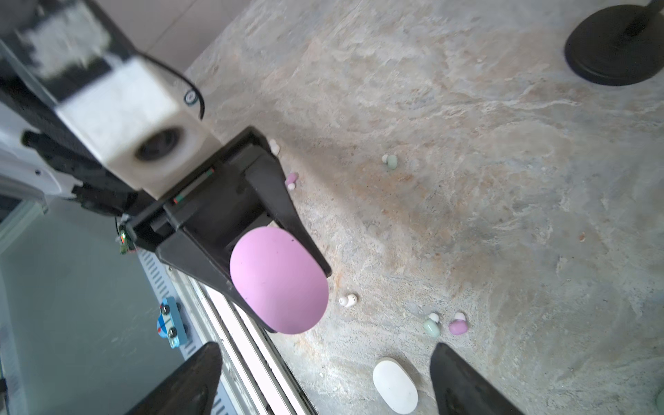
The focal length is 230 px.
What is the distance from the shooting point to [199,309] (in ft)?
1.322

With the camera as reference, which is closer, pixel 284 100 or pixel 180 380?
pixel 180 380

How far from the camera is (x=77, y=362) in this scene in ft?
1.450

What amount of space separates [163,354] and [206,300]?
11.1 cm

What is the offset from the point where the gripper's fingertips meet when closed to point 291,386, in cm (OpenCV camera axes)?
(-4.0, 17.1, 24.6)

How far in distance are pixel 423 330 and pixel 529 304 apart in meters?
0.132

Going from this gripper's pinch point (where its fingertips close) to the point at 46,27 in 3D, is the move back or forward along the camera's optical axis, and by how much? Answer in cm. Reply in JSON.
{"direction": "back", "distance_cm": 2.5}

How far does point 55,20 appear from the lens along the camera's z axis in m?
0.070

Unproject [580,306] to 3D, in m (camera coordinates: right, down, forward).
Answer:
(0.314, 0.091, 0.278)

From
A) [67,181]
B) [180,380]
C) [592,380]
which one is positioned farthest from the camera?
[67,181]

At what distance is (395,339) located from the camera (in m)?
0.321

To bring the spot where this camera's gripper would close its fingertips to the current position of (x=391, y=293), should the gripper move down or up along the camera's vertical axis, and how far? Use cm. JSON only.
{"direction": "down", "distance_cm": 4.3}

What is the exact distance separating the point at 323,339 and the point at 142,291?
0.358 meters

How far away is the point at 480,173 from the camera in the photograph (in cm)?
34.0

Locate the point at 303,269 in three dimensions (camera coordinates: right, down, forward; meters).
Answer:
(-0.009, 0.023, 0.125)

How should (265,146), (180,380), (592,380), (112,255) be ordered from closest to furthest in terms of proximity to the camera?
1. (180,380)
2. (265,146)
3. (592,380)
4. (112,255)

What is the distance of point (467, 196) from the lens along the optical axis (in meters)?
0.338

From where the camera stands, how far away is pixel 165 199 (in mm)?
141

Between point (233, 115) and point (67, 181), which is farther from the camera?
point (233, 115)

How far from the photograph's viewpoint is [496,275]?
30.7cm

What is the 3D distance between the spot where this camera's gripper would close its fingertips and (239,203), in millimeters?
107

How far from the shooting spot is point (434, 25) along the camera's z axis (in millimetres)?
416

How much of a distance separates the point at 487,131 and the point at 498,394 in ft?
1.284

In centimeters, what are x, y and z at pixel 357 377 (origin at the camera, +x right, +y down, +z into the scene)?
(5.3, 19.9, 32.3)

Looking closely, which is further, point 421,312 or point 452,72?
point 452,72

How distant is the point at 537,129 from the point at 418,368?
14.02 inches

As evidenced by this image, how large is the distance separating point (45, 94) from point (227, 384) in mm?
399
